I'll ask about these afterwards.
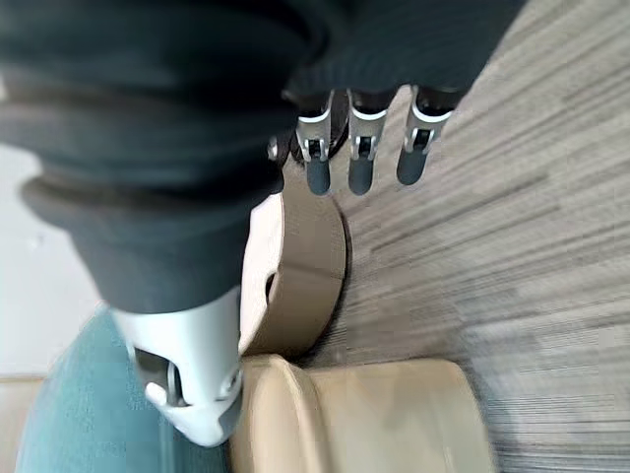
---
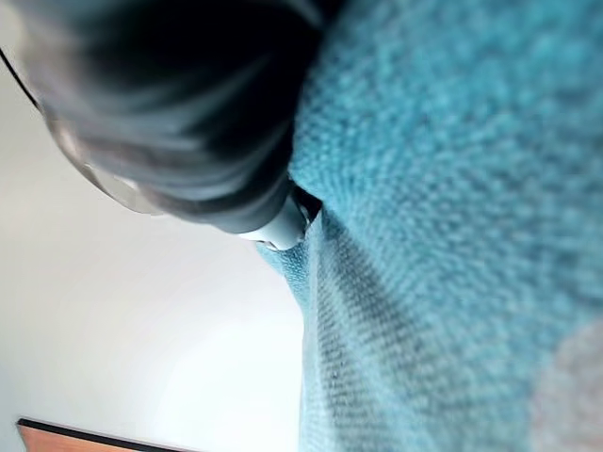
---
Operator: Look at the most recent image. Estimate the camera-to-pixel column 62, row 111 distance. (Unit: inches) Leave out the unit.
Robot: 2.0
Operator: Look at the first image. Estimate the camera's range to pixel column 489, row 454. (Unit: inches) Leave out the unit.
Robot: 19.5
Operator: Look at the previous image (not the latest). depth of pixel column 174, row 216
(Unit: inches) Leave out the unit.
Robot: 1.9
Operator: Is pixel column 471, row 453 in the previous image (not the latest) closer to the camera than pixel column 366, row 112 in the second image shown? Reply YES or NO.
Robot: NO.
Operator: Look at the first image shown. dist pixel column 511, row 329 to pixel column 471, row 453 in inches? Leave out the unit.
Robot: 9.1
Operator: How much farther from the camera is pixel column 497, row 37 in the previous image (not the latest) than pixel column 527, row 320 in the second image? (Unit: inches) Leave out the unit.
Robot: 1.0
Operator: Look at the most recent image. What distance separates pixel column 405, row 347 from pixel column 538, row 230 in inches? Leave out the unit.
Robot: 1.3
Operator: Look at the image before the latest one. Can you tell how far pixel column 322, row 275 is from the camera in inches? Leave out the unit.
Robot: 31.4
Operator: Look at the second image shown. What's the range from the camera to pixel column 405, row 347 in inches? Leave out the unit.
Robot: 2.5
